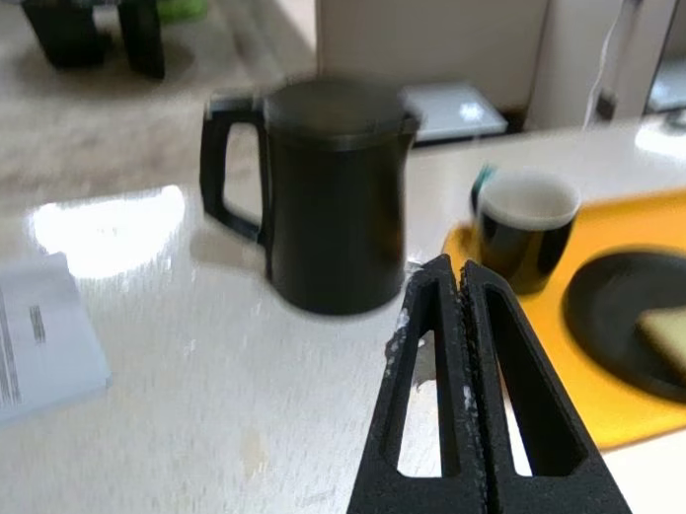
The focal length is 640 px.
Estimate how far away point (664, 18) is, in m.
1.845
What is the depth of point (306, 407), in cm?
52.4
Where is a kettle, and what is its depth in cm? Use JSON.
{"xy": [337, 195], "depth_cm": 51.7}
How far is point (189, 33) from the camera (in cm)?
347.2
